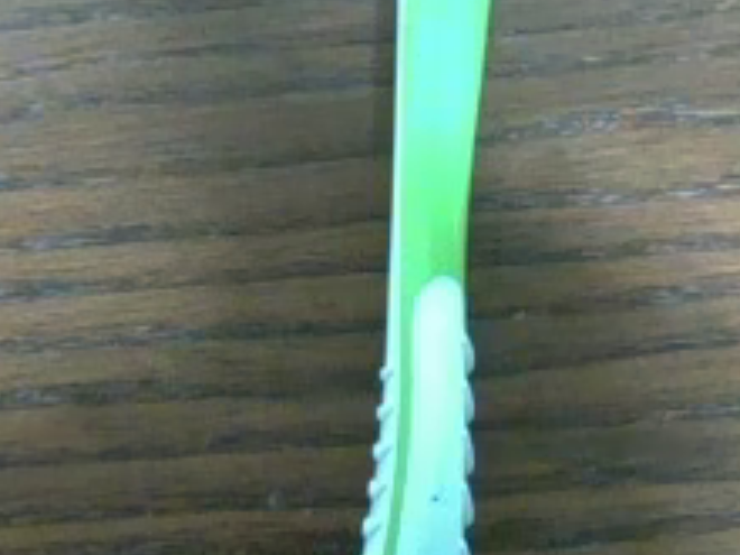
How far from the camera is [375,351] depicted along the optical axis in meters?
0.112

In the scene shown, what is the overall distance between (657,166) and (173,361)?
0.055 metres

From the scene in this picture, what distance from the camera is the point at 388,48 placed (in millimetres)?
122

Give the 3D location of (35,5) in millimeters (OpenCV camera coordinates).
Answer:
(-37, -30, 122)

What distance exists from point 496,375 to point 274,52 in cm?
4.3

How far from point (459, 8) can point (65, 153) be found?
0.147 ft

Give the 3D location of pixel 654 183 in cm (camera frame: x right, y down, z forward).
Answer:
(3.0, -1.0, 11.8)

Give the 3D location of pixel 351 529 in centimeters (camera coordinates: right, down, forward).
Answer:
(-0.2, 2.5, 10.6)

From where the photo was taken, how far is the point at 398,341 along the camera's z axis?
0.355ft

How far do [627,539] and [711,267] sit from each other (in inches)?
1.17

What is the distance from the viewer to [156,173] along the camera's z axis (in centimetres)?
11.7

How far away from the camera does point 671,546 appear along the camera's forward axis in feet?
0.351

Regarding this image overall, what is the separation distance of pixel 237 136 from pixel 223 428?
32mm

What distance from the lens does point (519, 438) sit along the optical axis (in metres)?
0.110

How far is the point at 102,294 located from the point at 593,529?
55 mm

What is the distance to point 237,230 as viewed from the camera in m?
0.115

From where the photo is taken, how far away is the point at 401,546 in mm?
99

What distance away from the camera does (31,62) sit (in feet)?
0.394
